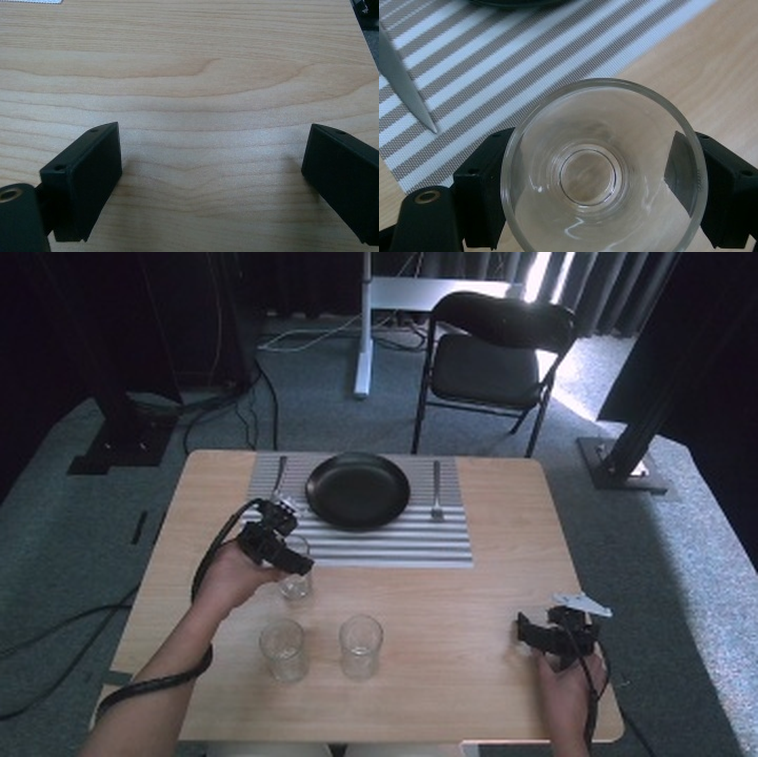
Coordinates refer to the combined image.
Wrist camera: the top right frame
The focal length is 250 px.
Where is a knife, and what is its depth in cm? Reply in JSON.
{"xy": [396, 69], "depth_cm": 21.8}
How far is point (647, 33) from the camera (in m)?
0.220
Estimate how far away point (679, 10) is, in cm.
22.3
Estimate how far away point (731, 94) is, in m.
0.211
